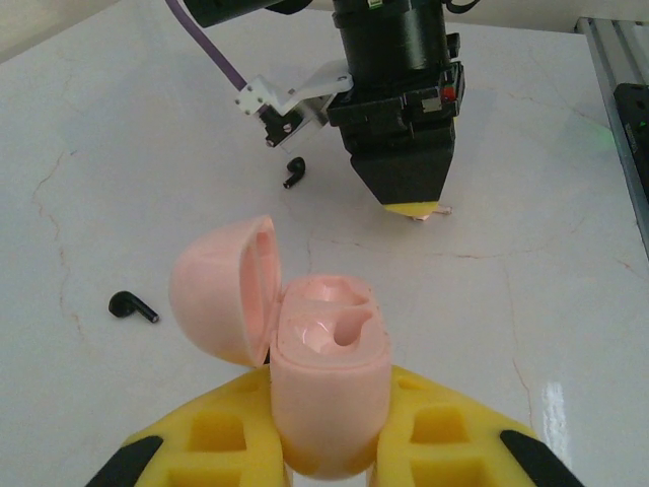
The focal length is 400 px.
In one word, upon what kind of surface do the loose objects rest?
Tabletop

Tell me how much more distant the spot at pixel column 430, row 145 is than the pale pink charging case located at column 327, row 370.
About 6.5 inches.

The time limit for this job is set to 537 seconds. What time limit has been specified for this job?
537 seconds

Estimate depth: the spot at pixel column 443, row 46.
About 8.3 inches.

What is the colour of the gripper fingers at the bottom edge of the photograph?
The gripper fingers are yellow with black sections.

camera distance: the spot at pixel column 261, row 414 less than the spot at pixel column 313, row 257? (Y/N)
Y.

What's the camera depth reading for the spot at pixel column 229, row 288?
About 2.5 inches.

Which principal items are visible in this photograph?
Earbud case, earbuds, robot arm, yellow gripper fingers

